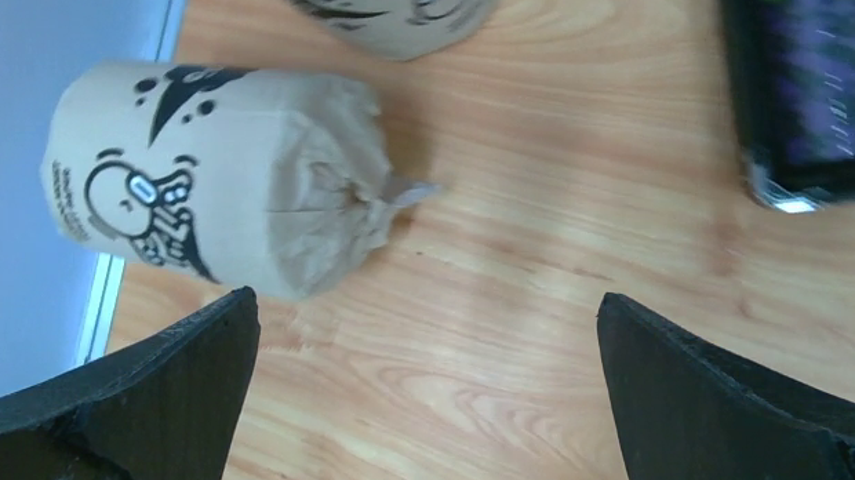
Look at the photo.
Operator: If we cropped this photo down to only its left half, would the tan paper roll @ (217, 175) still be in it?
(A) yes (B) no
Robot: A
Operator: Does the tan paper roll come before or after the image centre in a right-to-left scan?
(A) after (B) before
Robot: A
